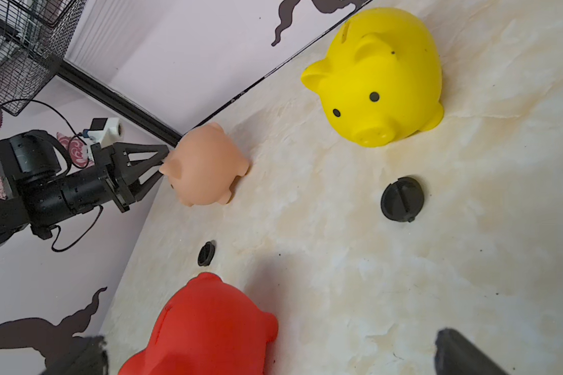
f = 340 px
<question>Please give the horizontal and the vertical move that line up the jaws with the yellow piggy bank at [377, 81]. Measure in cm.</question>
<answer>Right by 8.1 cm, up by 2.2 cm.</answer>
<question>Is the peach-pink piggy bank at [201, 167] sitting left or right of the fingertips?</question>
<answer>Left.</answer>
<question>In this picture, how far from the camera is the peach-pink piggy bank at [201, 167], in cm?</question>
<answer>50.2 cm.</answer>
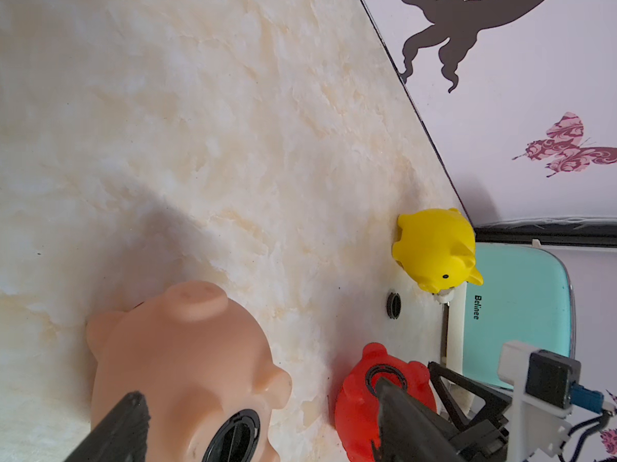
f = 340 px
<question>Is the peach-pink glossy plastic pig-shaped bank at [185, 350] sitting left or right of the fingertips?</question>
<answer>Left.</answer>
<question>In this picture, how far from the camera is the peach-pink glossy plastic pig-shaped bank, in cm?</question>
<answer>16.9 cm.</answer>
